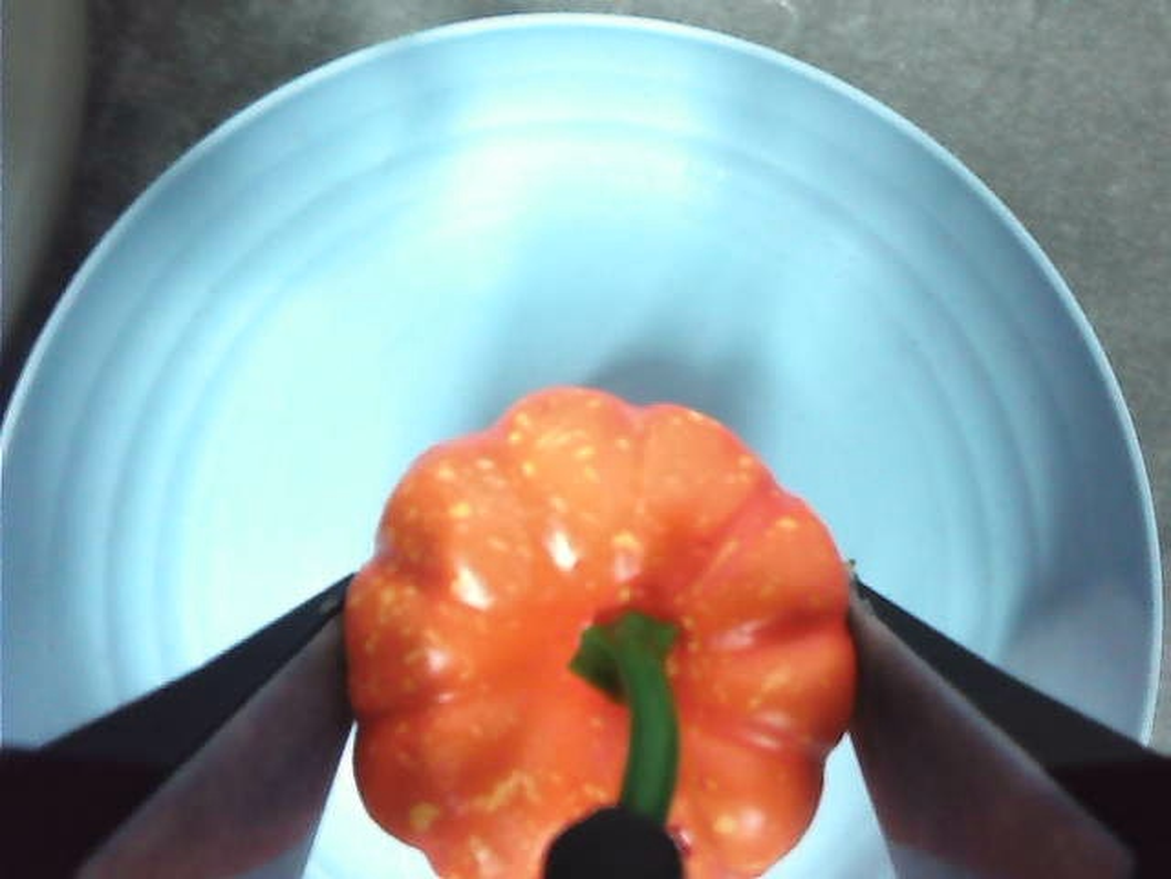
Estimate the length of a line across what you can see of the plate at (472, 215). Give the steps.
Actual size ≈ 18.8 cm
Edges: (22, 379), (1109, 374)
Size in the image = √((1109 - 22)² + (379 - 374)²) = 1087 px
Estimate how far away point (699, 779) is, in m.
0.101
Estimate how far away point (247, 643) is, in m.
0.102
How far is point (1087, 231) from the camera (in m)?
0.172
